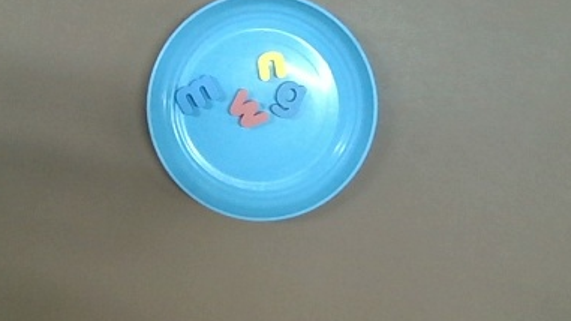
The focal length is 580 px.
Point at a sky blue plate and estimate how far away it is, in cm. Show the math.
Pixel: (266, 137)
Opposite edges: (147, 105), (376, 105)
Size in pixels = 376 − 147 = 229 px
Physical size ≈ 19.7 cm
Depth = focal length × physical size / size in pixels = 580 × 19.7 / 229 = 49.9 cm
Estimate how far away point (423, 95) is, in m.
0.516
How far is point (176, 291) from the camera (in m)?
0.541
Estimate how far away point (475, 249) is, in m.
0.531
